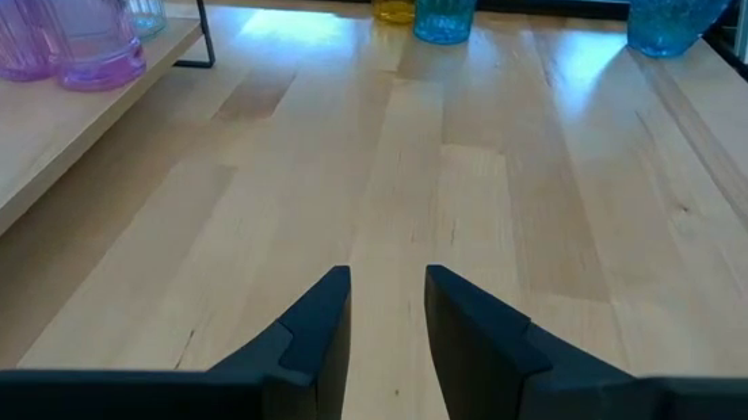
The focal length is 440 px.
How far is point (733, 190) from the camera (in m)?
0.294
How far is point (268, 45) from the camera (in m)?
0.467
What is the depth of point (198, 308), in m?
0.228
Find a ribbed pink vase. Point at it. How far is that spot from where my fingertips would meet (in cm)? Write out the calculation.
Where the fingertips would meet: at (385, 283), depth ≈ 11.0 cm
Ribbed pink vase: at (77, 0), depth ≈ 28.0 cm
Forward = object depth − fingertip depth = 28.0 − 11.0 = 17.0 cm
Right of the fingertips ≈ -18.3 cm
Down from the fingertips ≈ -15.2 cm
Total distance = √(forward² + right² + down²) = √(17.0² + (-18.3)² + (-15.2)²) = 29.2 cm
